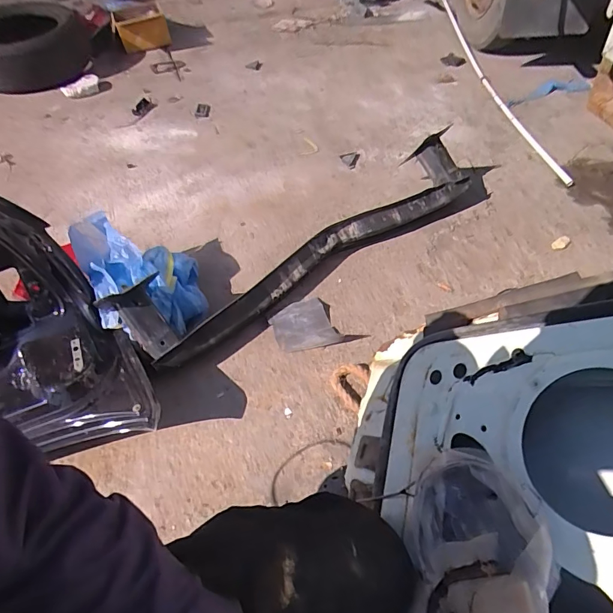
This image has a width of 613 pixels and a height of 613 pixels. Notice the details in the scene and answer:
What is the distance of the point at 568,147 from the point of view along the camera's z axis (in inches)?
62.71

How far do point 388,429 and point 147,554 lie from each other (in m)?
0.378

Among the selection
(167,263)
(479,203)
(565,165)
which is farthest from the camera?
(565,165)

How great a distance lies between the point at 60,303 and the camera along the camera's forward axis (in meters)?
0.958

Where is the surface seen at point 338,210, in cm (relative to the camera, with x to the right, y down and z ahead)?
(10.7, -32.2, 142.6)

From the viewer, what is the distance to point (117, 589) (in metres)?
0.316

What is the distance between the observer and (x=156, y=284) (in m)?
1.032

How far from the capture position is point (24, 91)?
206.7cm

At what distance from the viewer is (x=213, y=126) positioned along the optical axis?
181.3cm

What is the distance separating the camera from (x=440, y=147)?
1289 millimetres

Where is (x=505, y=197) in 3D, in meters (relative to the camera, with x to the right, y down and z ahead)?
(0.664, -0.364, 1.420)

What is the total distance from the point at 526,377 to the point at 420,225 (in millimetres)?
922

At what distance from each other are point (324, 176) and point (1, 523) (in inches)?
54.78

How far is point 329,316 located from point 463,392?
1.924 feet

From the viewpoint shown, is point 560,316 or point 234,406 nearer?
point 560,316

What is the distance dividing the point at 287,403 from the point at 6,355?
628 millimetres

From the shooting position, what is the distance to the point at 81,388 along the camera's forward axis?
848 mm

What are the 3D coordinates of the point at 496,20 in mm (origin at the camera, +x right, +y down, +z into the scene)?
(903, -1360, 2031)

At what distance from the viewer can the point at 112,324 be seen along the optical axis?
977 millimetres

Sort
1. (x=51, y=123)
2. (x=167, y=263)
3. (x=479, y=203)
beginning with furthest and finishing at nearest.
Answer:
1. (x=51, y=123)
2. (x=479, y=203)
3. (x=167, y=263)

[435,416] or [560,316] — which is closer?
[560,316]

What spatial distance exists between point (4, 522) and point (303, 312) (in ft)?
2.782

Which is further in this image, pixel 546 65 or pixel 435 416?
pixel 546 65
